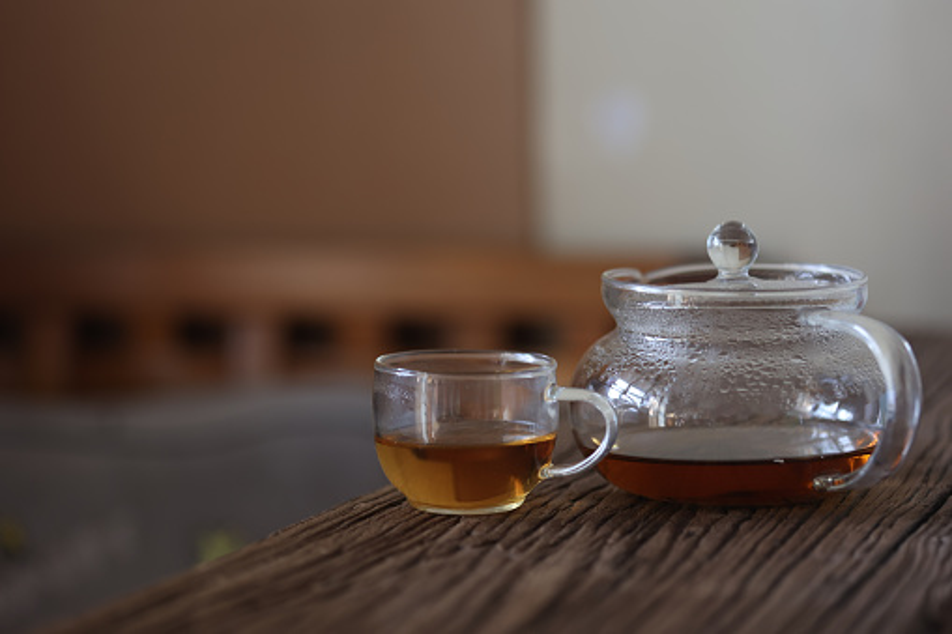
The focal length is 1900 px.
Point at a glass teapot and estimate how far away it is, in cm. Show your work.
Position in the image: (749, 380)
Edges: (576, 369), (921, 395)
Span in the image = sqrt((921 - 576)^2 + (395 - 369)^2) = 346 px
Actual span ≈ 13.9 cm
Distance from the camera = focal length * actual span / span in the image = 1900 * 13.9 / 346 = 76.3 cm
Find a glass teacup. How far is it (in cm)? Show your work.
Position in the image: (474, 427)
Edges: (375, 423), (616, 429)
Span in the image = sqrt((616 - 375)^2 + (429 - 423)^2) = 241 px
Actual span ≈ 9.5 cm
Distance from the camera = focal length * actual span / span in the image = 1900 * 9.5 / 241 = 74.9 cm
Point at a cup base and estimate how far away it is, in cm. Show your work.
Position in the image: (468, 511)
Edges: (414, 507), (520, 505)
Span in the image = sqrt((520 - 414)^2 + (507 - 505)^2) = 106 px
Actual span ≈ 4.3 cm
Distance from the camera = focal length * actual span / span in the image = 1900 * 4.3 / 106 = 77.1 cm
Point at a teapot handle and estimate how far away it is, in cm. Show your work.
Position in the image: (891, 399)
Edges: (876, 320), (883, 477)
Span in the image = sqrt((883 - 876)^2 + (477 - 320)^2) = 157 px
Actual span ≈ 6.4 cm
Distance from the camera = focal length * actual span / span in the image = 1900 * 6.4 / 157 = 77.5 cm
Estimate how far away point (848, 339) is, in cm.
78.2
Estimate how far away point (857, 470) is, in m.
0.767
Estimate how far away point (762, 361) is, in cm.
76.3
